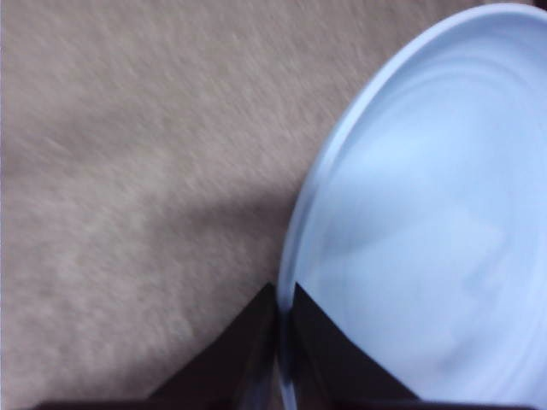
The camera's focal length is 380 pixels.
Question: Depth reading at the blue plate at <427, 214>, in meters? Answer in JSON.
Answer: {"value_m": 0.14}

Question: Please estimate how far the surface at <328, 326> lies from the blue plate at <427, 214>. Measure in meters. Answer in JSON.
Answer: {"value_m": 0.07}

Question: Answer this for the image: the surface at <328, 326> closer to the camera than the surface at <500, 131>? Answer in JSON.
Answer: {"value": true}

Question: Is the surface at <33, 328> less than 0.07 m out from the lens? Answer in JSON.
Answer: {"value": false}

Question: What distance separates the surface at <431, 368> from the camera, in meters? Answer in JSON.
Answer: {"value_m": 0.14}

